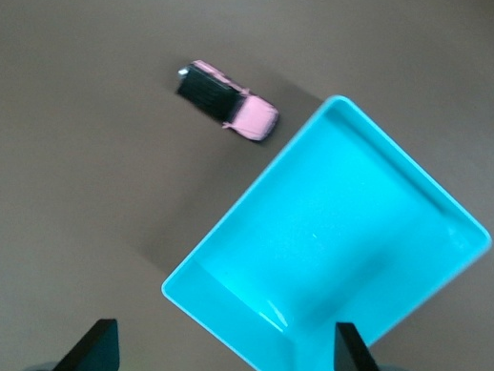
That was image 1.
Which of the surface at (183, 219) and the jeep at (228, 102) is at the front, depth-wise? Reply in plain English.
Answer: The jeep at (228, 102), by the look of it.
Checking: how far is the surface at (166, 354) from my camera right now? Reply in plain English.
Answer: Depth: 59.5 cm.
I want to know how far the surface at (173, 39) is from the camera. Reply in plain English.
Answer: 48.7 cm.
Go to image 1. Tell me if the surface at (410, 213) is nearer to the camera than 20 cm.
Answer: no
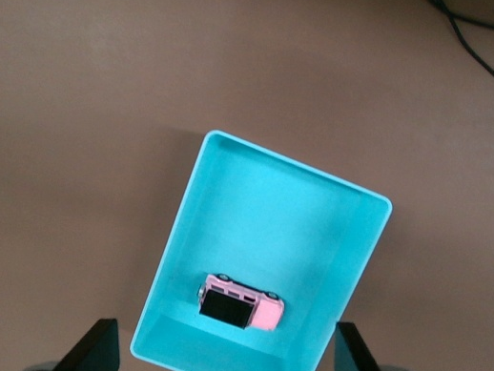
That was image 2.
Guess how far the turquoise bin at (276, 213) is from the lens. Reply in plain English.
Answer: The camera is 54.3 cm from the turquoise bin at (276, 213).
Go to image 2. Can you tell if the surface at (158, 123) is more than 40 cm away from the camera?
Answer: yes
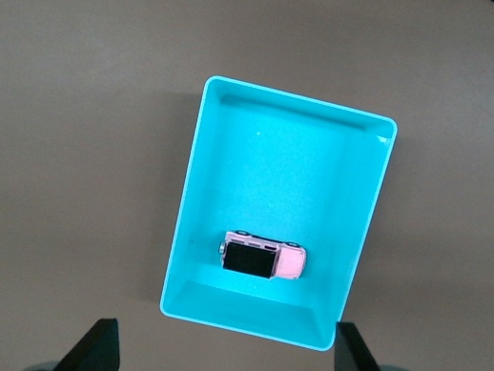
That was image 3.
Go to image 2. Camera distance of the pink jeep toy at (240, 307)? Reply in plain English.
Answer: I'd estimate 52.3 cm.
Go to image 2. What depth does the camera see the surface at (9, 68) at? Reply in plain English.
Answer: Around 53.2 cm.
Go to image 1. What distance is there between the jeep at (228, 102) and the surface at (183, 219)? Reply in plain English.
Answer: My estimate is 18.6 cm.
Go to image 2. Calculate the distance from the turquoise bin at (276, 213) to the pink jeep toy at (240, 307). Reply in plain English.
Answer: I get 14.5 cm.
